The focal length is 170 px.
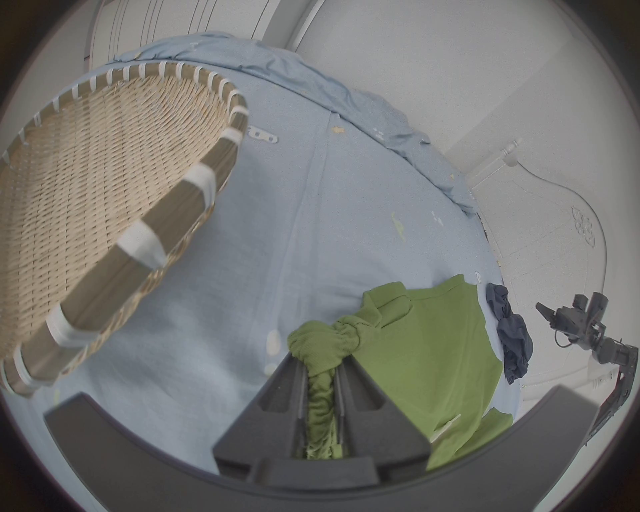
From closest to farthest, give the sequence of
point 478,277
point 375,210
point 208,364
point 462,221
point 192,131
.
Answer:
point 208,364 → point 192,131 → point 375,210 → point 478,277 → point 462,221

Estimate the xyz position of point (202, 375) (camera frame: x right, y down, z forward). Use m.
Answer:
(-0.066, 0.068, 0.074)

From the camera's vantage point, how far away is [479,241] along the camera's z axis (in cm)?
58.0

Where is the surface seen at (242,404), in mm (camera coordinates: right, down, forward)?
(-46, 87, 77)

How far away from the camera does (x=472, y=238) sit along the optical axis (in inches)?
20.40

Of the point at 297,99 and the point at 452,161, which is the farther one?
the point at 452,161

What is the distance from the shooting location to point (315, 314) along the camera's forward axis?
0.124 meters

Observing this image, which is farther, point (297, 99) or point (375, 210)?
point (297, 99)

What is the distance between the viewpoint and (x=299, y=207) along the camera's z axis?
0.163 m

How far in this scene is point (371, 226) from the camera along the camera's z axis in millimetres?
206

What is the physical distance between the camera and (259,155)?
0.558ft

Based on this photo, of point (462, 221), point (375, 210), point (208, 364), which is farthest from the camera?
point (462, 221)

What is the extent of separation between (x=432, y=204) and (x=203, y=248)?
1.596 feet

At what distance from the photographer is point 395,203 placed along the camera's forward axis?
0.273m

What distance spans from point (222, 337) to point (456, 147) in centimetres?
199.0

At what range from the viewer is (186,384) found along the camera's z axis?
6.7cm

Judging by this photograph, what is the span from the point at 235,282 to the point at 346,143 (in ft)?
1.032

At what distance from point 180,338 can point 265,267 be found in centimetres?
7.2

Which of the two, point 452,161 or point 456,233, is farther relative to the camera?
point 452,161

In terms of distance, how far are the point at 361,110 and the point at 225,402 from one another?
0.601m

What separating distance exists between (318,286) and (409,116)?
5.432 feet

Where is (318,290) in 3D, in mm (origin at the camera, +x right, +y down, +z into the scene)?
(-1, 27, 134)

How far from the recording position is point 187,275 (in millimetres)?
91
